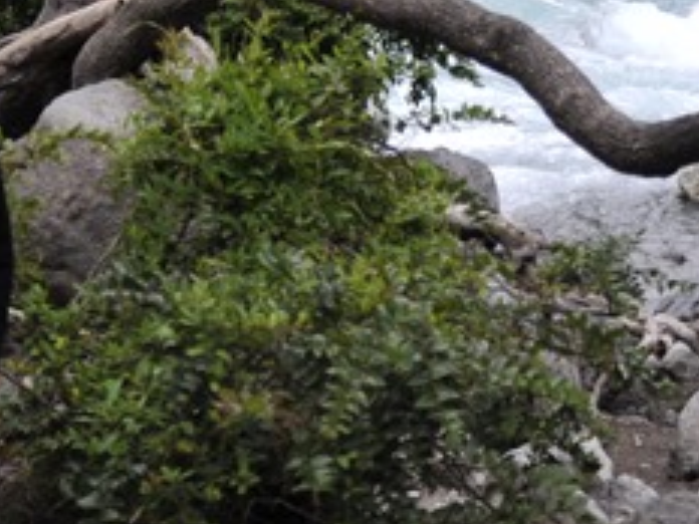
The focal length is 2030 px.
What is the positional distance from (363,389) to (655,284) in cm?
725

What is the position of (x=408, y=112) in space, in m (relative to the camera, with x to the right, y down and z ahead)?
(0.38, -0.96, 13.11)

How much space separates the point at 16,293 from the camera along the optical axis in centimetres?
605

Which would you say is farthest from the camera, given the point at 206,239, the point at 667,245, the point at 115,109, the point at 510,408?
the point at 667,245

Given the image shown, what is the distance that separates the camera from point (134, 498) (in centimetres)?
481

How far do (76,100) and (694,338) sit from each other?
4.22 m

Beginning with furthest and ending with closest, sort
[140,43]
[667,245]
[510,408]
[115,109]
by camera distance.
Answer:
[667,245] → [140,43] → [115,109] → [510,408]

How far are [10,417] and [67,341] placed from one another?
234 mm

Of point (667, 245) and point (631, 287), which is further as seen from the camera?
point (667, 245)

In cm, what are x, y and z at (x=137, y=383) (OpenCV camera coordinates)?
(-49, 28, 487)

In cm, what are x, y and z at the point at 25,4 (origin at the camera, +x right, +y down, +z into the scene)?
(-171, -137, 1095)

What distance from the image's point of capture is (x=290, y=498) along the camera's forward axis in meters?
5.03

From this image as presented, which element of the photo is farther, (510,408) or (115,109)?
(115,109)

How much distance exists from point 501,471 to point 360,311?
0.53 metres

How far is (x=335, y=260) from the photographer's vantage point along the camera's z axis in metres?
5.55

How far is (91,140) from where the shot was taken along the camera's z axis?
6743 mm

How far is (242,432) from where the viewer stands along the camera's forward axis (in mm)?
4767

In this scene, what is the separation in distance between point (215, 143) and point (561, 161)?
7.91m

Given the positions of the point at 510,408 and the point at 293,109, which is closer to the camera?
the point at 510,408

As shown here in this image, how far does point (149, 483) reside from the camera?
4.72 m

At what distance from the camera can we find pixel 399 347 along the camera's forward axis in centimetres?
465

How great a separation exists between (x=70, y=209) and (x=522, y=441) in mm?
2385

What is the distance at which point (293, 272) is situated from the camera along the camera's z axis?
5.10 meters
